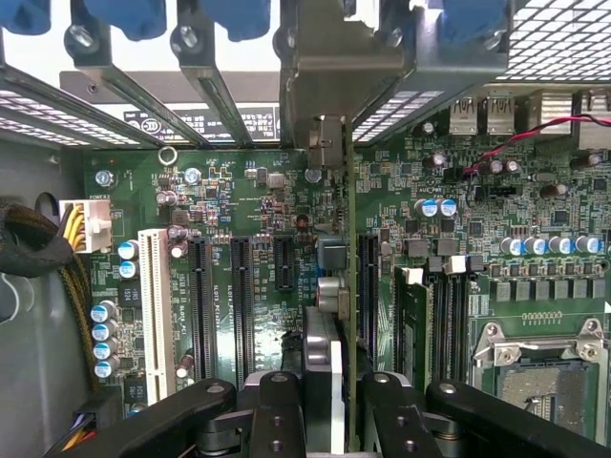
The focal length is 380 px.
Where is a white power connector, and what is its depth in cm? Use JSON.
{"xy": [96, 210], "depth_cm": 16.6}
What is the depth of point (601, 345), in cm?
19.9
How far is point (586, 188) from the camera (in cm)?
19.4
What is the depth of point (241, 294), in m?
0.186
